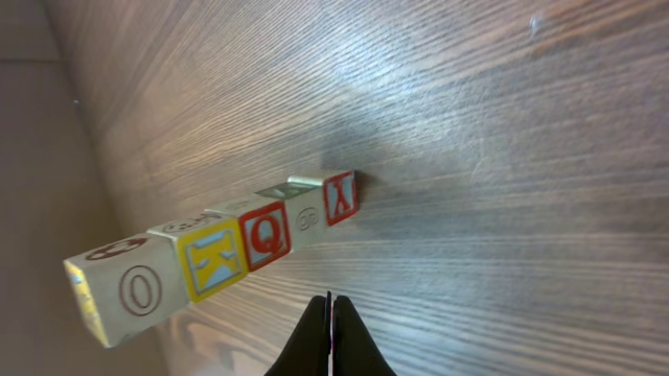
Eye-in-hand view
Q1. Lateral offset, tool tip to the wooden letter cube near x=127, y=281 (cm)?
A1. 7.2 centimeters to the left

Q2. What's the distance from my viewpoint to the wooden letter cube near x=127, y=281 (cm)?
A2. 11.9 centimeters

